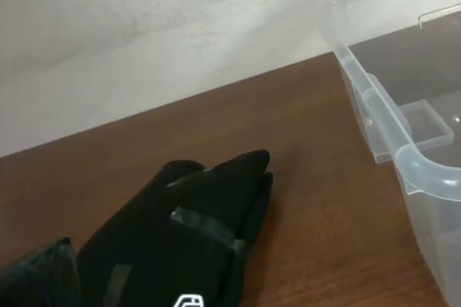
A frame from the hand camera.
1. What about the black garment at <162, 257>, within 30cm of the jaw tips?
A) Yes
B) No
A
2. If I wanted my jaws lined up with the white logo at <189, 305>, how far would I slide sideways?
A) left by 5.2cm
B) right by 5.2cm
A
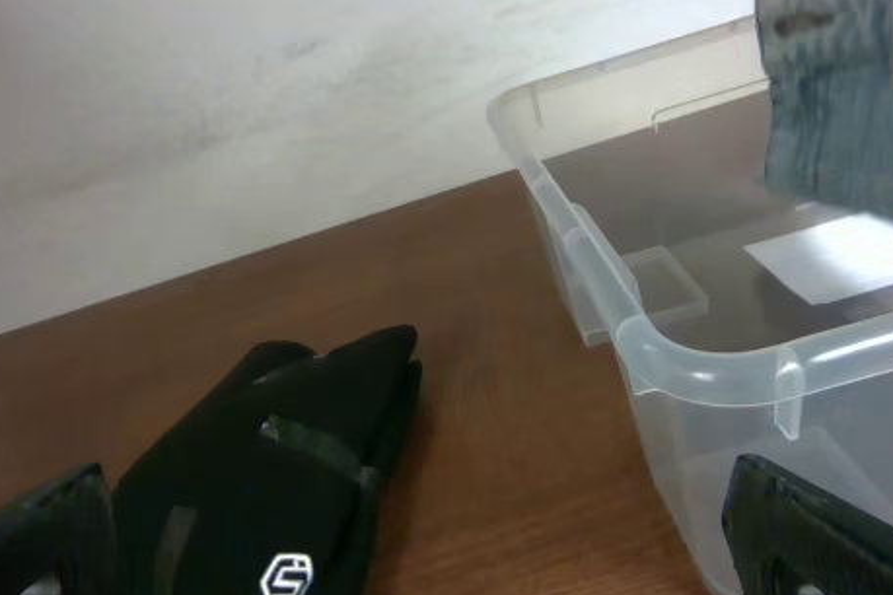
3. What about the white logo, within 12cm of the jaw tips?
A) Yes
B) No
B
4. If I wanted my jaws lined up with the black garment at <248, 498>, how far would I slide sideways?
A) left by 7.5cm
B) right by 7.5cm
A
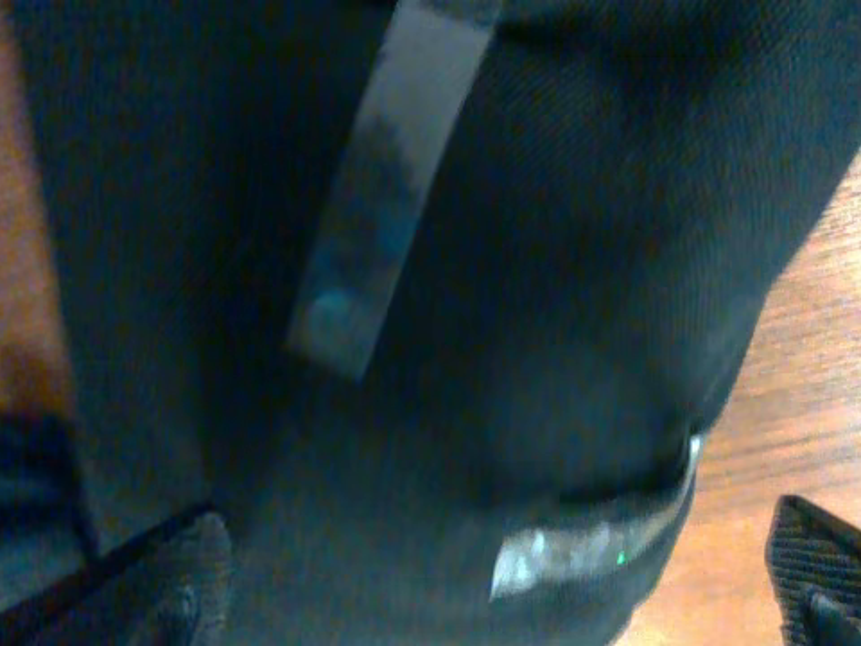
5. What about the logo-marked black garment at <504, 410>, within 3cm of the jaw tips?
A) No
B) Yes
B
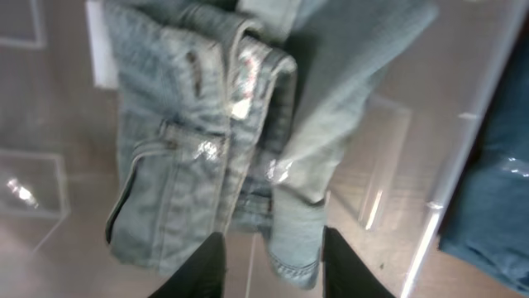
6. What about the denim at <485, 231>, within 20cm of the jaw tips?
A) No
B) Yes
A
